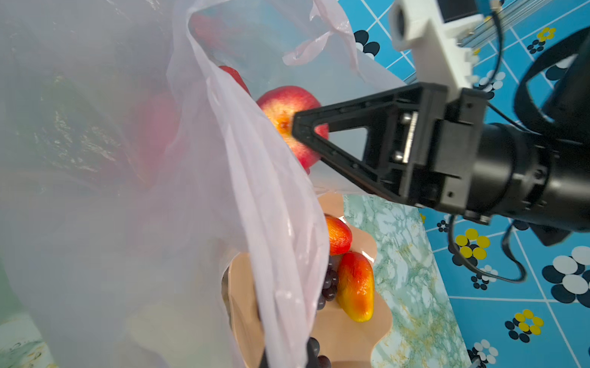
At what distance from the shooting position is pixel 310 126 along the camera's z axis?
0.162 metres

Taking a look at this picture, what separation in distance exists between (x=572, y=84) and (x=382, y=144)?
108mm

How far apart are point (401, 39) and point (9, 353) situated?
0.338 meters

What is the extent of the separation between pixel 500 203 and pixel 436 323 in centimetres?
52.0

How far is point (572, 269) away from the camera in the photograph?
565 mm

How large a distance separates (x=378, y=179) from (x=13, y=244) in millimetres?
263

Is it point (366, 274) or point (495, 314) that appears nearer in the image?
point (366, 274)

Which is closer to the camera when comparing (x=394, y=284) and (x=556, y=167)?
(x=556, y=167)

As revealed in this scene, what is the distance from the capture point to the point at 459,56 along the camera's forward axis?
0.534 feet

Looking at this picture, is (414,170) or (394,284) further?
(394,284)

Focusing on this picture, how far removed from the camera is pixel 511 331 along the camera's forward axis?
24.34 inches

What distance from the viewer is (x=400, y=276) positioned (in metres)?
0.543

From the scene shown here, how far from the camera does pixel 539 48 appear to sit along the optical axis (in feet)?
2.085

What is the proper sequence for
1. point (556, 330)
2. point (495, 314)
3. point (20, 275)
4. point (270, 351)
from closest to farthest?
point (270, 351) → point (20, 275) → point (556, 330) → point (495, 314)

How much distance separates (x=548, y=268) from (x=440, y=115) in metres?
0.693

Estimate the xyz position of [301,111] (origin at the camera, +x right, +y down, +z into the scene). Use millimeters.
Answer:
(4, -44, 161)

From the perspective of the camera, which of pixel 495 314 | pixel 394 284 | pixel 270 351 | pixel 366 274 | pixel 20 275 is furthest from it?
pixel 495 314

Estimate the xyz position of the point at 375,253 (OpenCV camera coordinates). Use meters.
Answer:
(0.121, 0.098, 0.390)

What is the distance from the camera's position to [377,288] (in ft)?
1.554

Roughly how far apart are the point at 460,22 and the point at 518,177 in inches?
3.78

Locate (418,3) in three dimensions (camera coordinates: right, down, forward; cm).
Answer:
(8.0, -11.0, 16.5)

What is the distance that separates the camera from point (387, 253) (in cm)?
53.9

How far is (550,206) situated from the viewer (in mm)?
159
